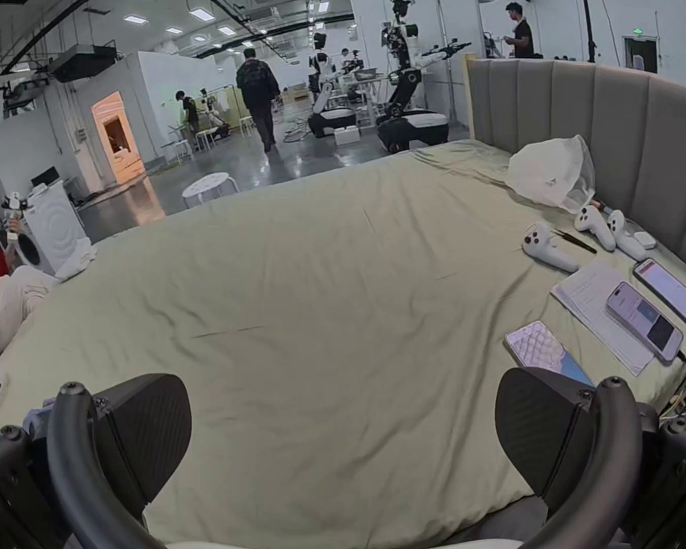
Query: What's the distance to the white bag near (549, 172) from the camera position? I need it in centimeters. Answer in a sentence.
Result: From where the picture was taken, the white bag near (549, 172) is about 58.5 cm away.
Query: Is point (303, 280) out past 24 cm from the camera? Yes or no?
Result: Yes
Query: Which is further into the scene, point (349, 314) or point (161, 255)? Answer in a sentence.
Result: Given point (349, 314) and point (161, 255), the farther one from the lens is point (161, 255).
Query: camera to point (112, 307) distance pls
I need it in centimeters. Tell me briefly.
Result: The camera sees point (112, 307) at a depth of 63.7 cm.
Query: Range to point (426, 373)? I need it in centimeters. Tell me briefly.
Result: Point (426, 373) lies at roughly 37.7 cm from the camera.
Query: Between point (298, 301) and point (421, 403), what's closest to the camera? Answer in a sentence.
Result: In this photo, of point (298, 301) and point (421, 403), the one closer to the camera is point (421, 403).
